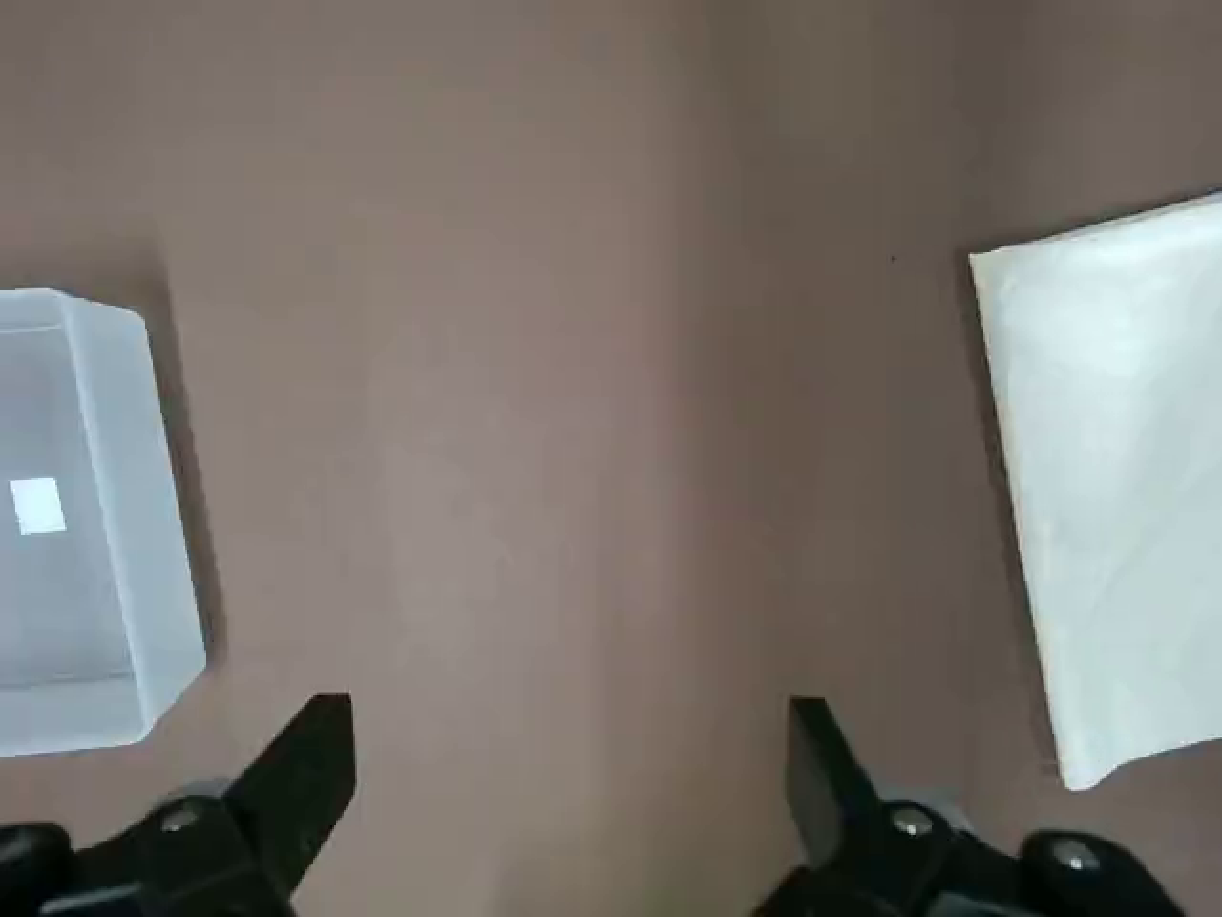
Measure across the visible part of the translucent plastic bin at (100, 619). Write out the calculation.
Actual size ≈ 31.3 cm
Edges: (102, 306), (102, 746)
Size in the image = 746 - 306 = 440 px
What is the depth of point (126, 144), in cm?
56.2
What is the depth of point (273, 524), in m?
0.610
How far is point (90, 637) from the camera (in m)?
0.616
